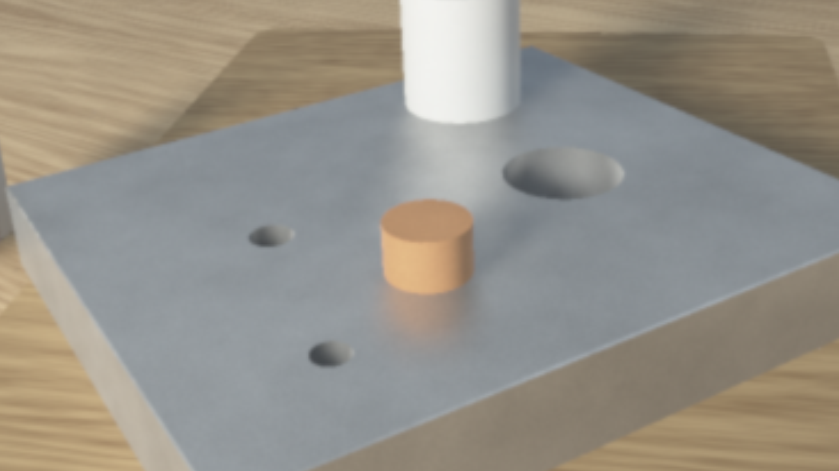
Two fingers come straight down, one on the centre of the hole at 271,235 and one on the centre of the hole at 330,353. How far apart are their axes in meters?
0.059
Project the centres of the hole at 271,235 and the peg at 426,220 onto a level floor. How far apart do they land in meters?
0.047
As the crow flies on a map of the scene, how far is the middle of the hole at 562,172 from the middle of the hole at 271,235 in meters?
0.088
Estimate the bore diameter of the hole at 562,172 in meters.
0.035
